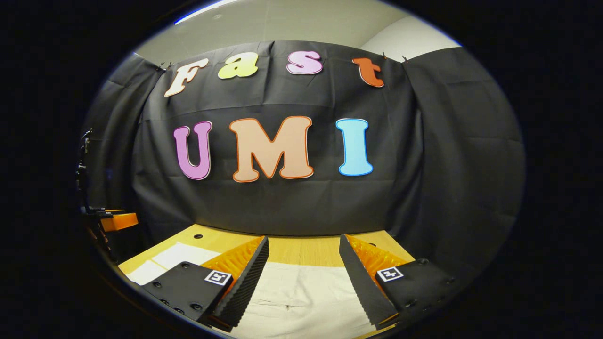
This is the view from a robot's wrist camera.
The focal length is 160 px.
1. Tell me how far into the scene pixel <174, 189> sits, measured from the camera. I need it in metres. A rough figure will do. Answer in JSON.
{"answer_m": 0.59}
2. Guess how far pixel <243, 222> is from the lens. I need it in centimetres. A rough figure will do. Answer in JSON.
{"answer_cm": 65}
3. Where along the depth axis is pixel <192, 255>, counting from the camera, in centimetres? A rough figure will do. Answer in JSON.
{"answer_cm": 40}
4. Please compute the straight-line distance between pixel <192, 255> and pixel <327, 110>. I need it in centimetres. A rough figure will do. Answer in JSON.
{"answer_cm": 92}
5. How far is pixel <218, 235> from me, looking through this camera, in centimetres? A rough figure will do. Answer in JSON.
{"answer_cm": 61}
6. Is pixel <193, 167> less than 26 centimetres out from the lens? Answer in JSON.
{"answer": false}
